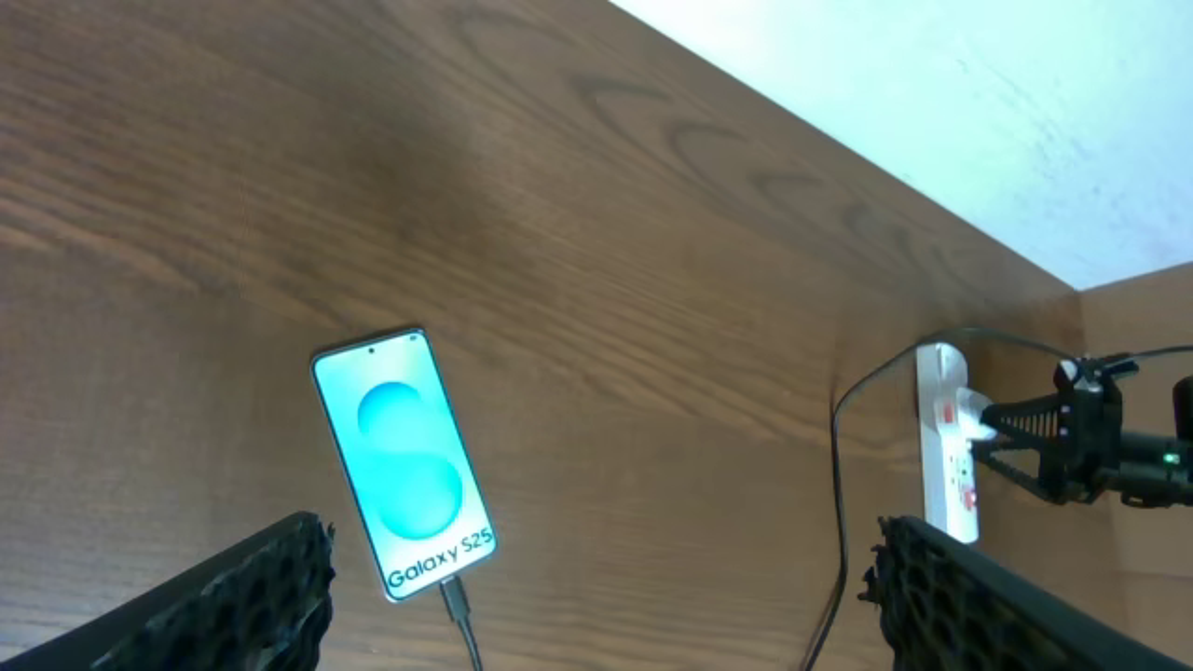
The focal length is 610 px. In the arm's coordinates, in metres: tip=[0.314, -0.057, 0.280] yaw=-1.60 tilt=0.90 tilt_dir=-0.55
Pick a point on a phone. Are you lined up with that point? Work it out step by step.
Phone: at (386, 407)
Spot straight below the gripper: (316, 523)
Gap right in the image ≈ 0.028 m
Gap up in the image ≈ 0.067 m
Image right, in the arm's axes = (cos(yaw), sin(yaw)) = (cos(-1.60), sin(-1.60)) = (-0.029, -1.000)
Image up, in the arm's axes = (-sin(yaw), cos(yaw)) = (1.000, -0.029)
Move = gap right × image right + gap up × image up = 0.028 × (-0.029, -1.000) + 0.067 × (1.000, -0.029) = (0.066, -0.030) m
New position = tip + move = (0.314, -0.057) + (0.066, -0.030) = (0.380, -0.087) m
Distance to move = √(0.066² + (-0.030)²) = 0.072 m
Lined up (within 0.02 m)? 0.072 ≥ 0.02, so no
